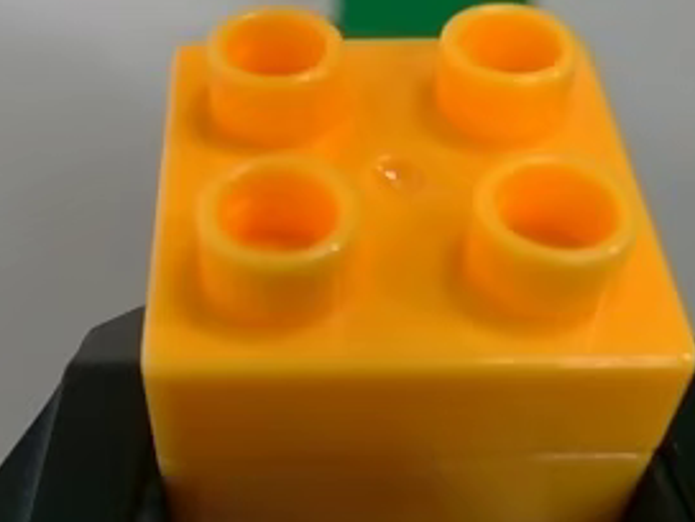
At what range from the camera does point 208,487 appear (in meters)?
0.068

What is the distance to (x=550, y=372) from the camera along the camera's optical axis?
0.204ft

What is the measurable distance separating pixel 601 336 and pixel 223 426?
24 millimetres

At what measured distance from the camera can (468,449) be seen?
2.59 inches

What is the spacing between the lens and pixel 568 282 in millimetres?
62

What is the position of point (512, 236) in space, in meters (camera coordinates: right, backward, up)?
(0.010, -0.062, 0.001)

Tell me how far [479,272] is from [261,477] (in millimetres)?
20

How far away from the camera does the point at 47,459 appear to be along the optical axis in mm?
67

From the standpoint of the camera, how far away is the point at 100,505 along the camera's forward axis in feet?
0.206

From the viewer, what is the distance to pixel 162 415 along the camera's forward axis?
6.3 centimetres

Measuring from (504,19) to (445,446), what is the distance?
0.114 feet

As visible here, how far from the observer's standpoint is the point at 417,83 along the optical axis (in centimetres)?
8.1

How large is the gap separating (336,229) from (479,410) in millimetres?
14

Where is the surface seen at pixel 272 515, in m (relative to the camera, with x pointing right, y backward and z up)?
(-0.005, -0.069, -0.018)

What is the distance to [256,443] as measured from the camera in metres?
0.065

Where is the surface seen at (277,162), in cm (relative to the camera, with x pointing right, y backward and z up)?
(-0.5, -6.7, 0.7)
